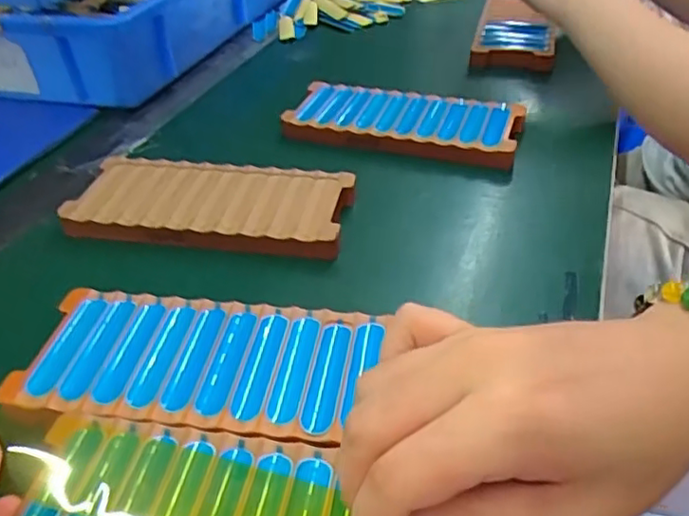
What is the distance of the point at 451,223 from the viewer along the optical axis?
38.6 cm

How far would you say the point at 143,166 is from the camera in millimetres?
428

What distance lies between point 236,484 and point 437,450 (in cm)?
7.9

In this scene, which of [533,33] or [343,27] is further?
[343,27]

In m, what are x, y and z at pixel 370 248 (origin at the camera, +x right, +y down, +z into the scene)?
(0.016, -0.006, 0.379)

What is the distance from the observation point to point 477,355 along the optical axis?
200 millimetres

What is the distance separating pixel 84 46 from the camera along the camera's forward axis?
0.49 metres

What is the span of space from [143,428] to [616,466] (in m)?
0.18

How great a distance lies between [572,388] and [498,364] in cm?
2.2

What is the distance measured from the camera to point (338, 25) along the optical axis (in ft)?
2.25

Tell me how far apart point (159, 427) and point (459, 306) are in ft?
0.55

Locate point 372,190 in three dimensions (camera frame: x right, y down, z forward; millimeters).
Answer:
(19, -47, 426)

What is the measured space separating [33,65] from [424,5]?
44.5cm

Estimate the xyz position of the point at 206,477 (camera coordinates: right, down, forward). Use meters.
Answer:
(-0.049, 0.077, 0.218)

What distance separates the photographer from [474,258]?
0.36 metres

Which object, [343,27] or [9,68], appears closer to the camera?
[9,68]

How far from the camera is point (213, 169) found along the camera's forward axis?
0.42 meters

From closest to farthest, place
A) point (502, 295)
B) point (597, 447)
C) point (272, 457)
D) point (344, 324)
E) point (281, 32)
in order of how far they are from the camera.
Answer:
1. point (597, 447)
2. point (272, 457)
3. point (344, 324)
4. point (502, 295)
5. point (281, 32)

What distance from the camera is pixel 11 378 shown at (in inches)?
11.00

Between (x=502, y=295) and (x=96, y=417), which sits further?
(x=502, y=295)

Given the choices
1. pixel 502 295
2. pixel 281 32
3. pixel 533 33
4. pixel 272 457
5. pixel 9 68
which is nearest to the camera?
pixel 272 457

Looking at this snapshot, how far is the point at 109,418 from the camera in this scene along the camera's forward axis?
0.26 m

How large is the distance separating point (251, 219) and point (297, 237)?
3.2 centimetres
